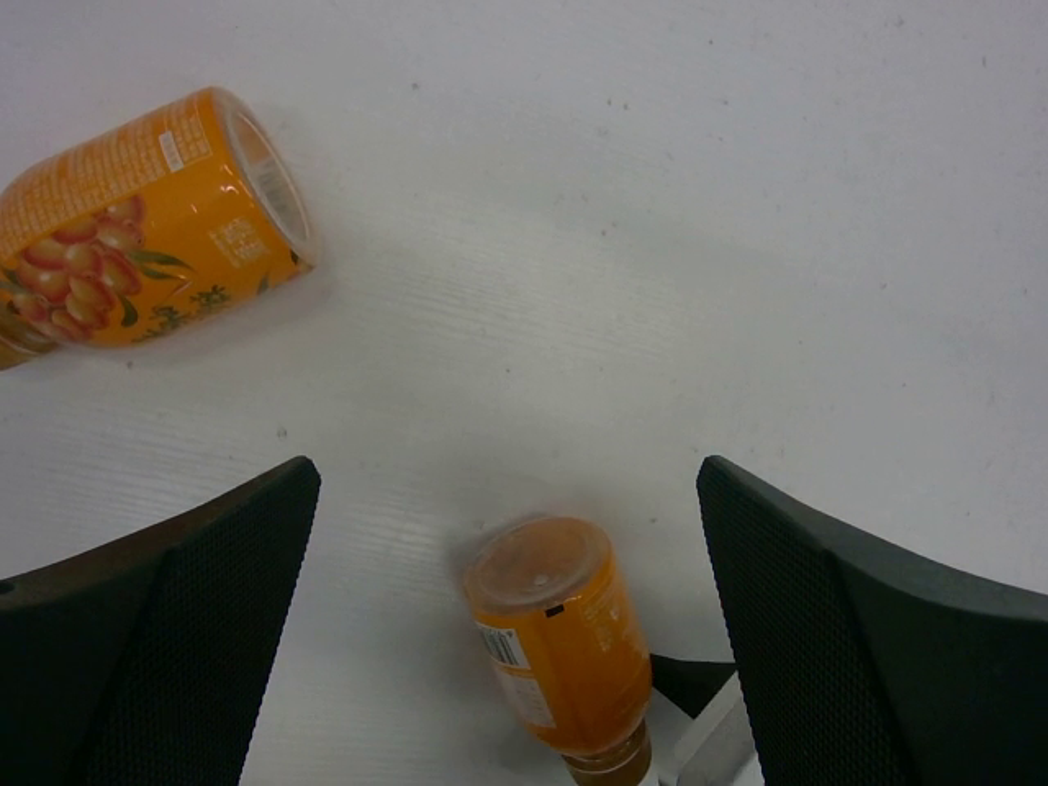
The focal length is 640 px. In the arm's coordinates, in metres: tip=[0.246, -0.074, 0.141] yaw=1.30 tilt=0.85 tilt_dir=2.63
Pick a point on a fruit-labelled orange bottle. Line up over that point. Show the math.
Fruit-labelled orange bottle: at (551, 606)
Going straight down, the gripper lands at: (429, 448)
Error right in the picture ≈ 0.036 m
Error up in the picture ≈ -0.050 m
Picture right, in the arm's axes = (cos(yaw), sin(yaw)) = (cos(1.30), sin(1.30)) = (0.267, 0.964)
Picture up, in the arm's axes = (-sin(yaw), cos(yaw)) = (-0.964, 0.267)
Move = error right × picture right + error up × picture up = 0.036 × (0.267, 0.964) + (-0.050) × (-0.964, 0.267) = (0.058, 0.021) m
Goal = tip + move = (0.246, -0.074) + (0.058, 0.021) = (0.304, -0.053) m
Length of the move = √(0.058² + 0.021²) = 0.062 m
Already lined up (within 0.02 m)? 0.062 ≥ 0.02, so no
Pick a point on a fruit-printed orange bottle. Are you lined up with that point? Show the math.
Fruit-printed orange bottle: at (158, 225)
Going straight down, the gripper lands at: (429, 448)
Error right in the picture ≈ -0.087 m
Error up in the picture ≈ 0.072 m
Picture right, in the arm's axes = (cos(yaw), sin(yaw)) = (cos(1.30), sin(1.30)) = (0.267, 0.964)
Picture up, in the arm's axes = (-sin(yaw), cos(yaw)) = (-0.964, 0.267)
Move = error right × picture right + error up × picture up = -0.087 × (0.267, 0.964) + 0.072 × (-0.964, 0.267) = (-0.093, -0.065) m
Goal = tip + move = (0.246, -0.074) + (-0.093, -0.065) = (0.153, -0.139) m
Length of the move = √((-0.093)² + (-0.065)²) = 0.113 m
Lined up (within 0.02 m)? 0.113 ≥ 0.02, so no
